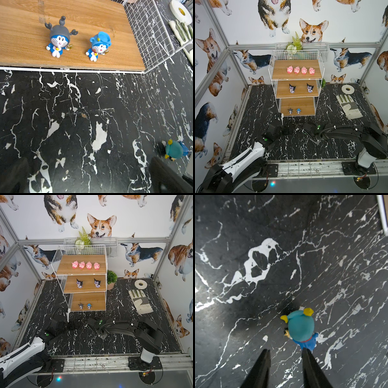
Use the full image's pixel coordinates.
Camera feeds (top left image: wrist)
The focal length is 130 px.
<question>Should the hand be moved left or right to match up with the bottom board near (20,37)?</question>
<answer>Pretty sure it's left.</answer>
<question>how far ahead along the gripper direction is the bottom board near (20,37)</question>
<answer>I'd say 14.3 cm.</answer>
